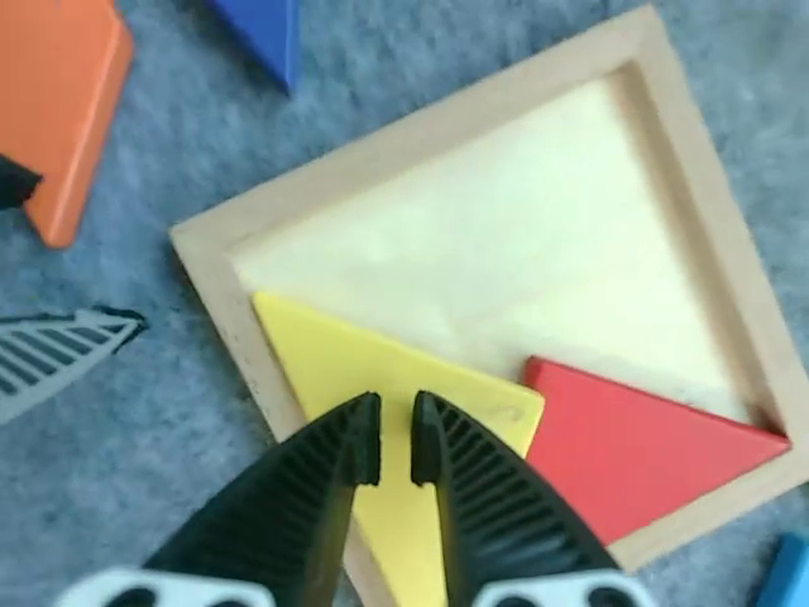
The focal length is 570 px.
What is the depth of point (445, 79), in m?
0.131
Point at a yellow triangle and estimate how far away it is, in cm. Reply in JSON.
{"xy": [368, 367], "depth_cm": 12.5}
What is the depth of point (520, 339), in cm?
13.7
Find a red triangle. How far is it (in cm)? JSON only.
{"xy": [632, 443], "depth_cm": 13.4}
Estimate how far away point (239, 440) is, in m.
0.134
